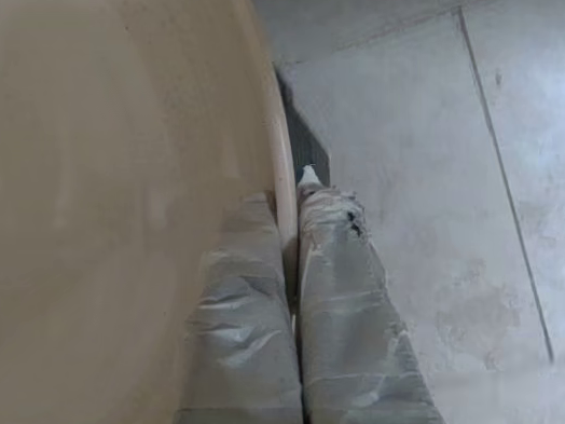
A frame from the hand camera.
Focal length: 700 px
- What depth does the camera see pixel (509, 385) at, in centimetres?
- 65.3 centimetres
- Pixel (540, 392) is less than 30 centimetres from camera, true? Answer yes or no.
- no
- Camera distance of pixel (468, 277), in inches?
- 25.3 inches
